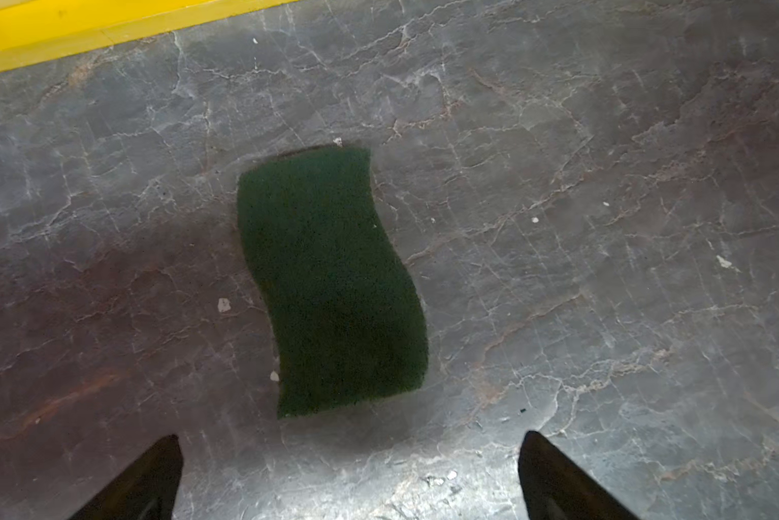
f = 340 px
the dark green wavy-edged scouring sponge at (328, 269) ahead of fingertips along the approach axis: 75 mm
